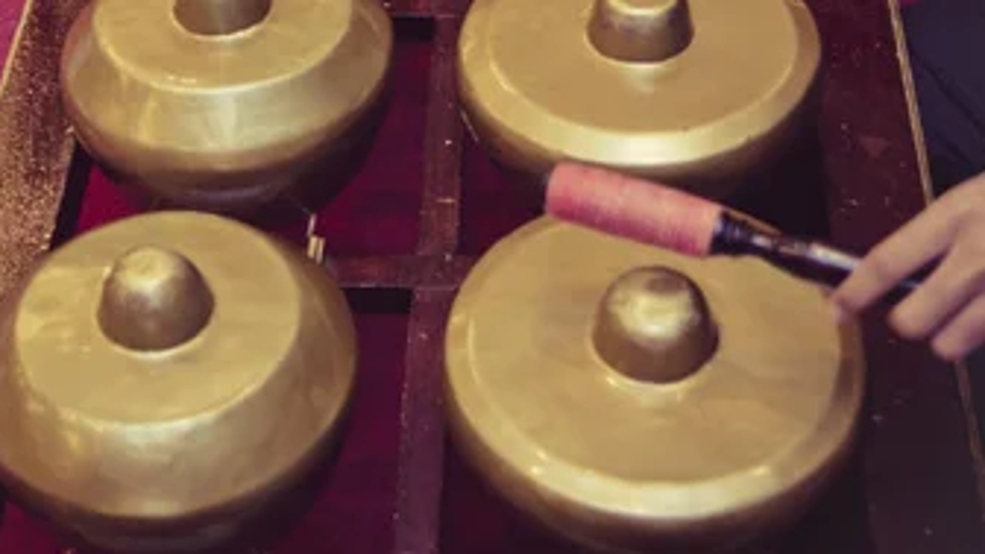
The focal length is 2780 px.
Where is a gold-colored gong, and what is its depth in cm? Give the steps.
Location: (649, 391)
Endpoints: (447, 347), (854, 435)
Size in the image = √((854 - 447)² + (435 - 347)²) = 416 px
Real size ≈ 23.2 cm
Distance from the camera = focal length × real size / size in the image = 2780 × 23.2 / 416 = 155.0 cm
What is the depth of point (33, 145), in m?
1.829
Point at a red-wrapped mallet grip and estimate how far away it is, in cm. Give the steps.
Location: (631, 209)
Endpoints: (549, 186), (713, 233)
Size in the image = √((713 - 549)² + (233 - 186)²) = 171 px
Real size ≈ 9.4 cm
Distance from the camera = focal length × real size / size in the image = 2780 × 9.4 / 171 = 152.8 cm
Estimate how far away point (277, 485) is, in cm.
155.1
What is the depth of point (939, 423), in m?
1.605
